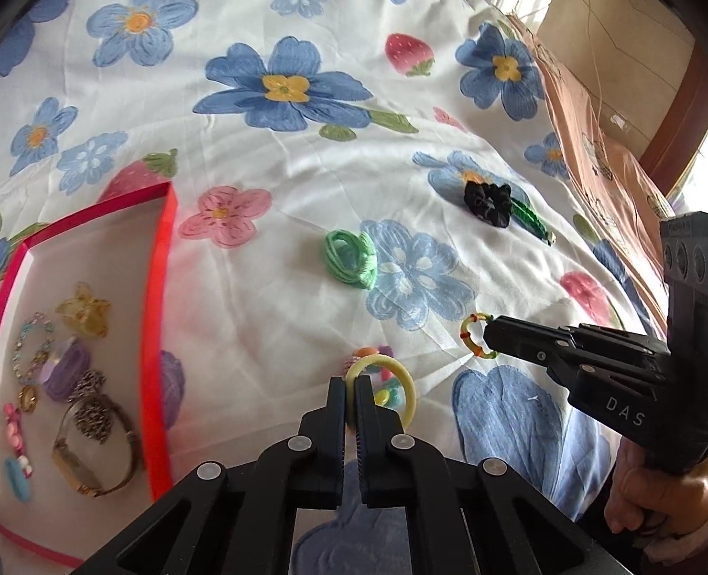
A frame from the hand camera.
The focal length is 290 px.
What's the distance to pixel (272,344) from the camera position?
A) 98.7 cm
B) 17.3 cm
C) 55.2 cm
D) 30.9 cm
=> B
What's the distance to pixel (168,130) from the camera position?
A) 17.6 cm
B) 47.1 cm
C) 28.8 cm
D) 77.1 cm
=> C
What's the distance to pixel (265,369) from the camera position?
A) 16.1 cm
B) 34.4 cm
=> A
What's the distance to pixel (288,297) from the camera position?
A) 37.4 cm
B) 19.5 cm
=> B
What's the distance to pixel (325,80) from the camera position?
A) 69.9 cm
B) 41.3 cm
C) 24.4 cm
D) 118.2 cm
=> B
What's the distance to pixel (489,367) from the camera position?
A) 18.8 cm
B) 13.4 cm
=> A
